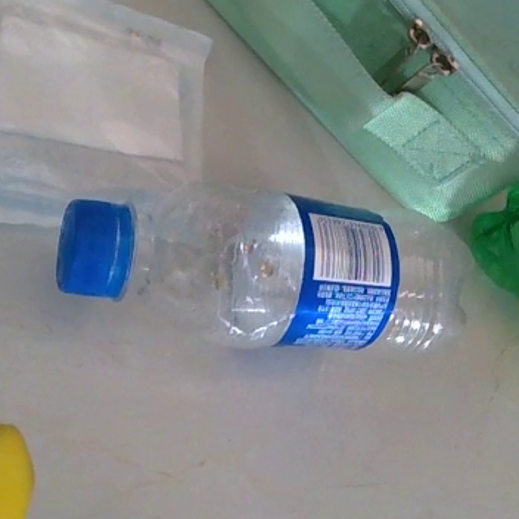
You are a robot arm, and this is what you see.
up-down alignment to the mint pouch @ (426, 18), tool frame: up by 2.0 inches
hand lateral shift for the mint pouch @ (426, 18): right by 1.8 inches
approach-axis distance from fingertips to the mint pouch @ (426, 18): 7.4 inches
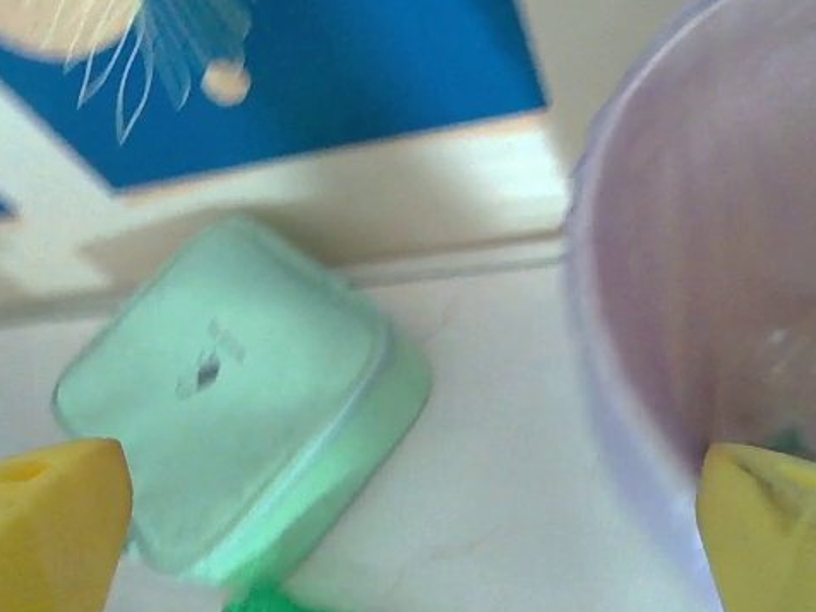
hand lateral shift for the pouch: left by 4.9 inches
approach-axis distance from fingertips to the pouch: 12.2 inches
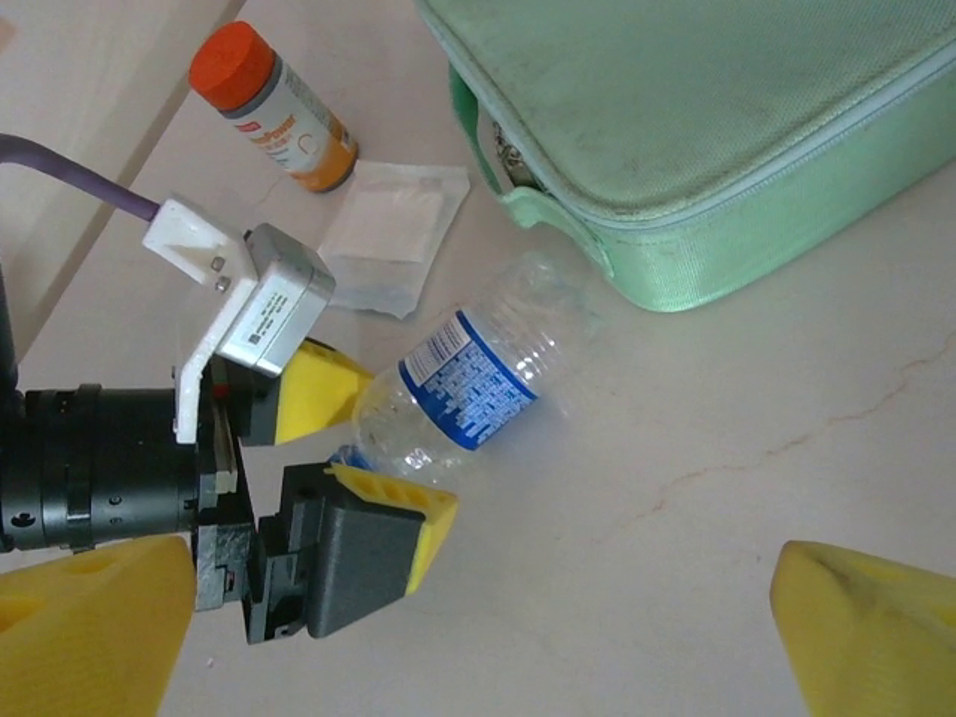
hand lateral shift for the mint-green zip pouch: right by 3.1 inches
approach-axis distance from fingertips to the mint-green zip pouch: 6.2 inches
